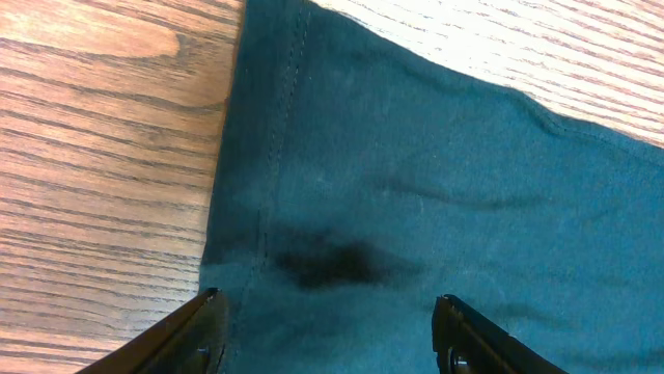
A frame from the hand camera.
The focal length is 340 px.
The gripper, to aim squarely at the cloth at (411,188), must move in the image up.
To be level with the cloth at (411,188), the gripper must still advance five centimetres.
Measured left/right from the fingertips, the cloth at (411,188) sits three centimetres to the right.
